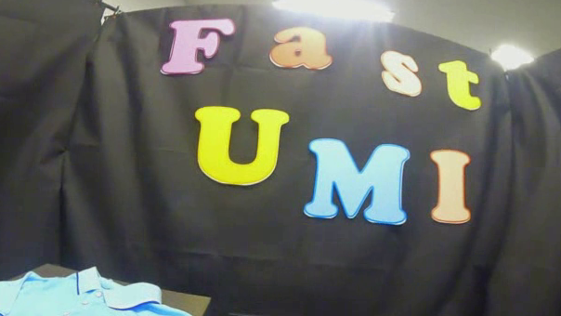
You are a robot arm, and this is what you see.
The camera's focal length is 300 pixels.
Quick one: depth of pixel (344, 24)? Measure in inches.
Approximately 45.6 inches
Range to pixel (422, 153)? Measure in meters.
Approximately 1.031 meters
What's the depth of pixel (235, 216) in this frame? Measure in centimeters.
Approximately 100.0 centimeters
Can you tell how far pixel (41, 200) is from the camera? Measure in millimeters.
Approximately 787 millimeters
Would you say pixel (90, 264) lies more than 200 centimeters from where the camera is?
No
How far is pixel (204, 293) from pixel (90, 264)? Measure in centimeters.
Approximately 43.7 centimeters
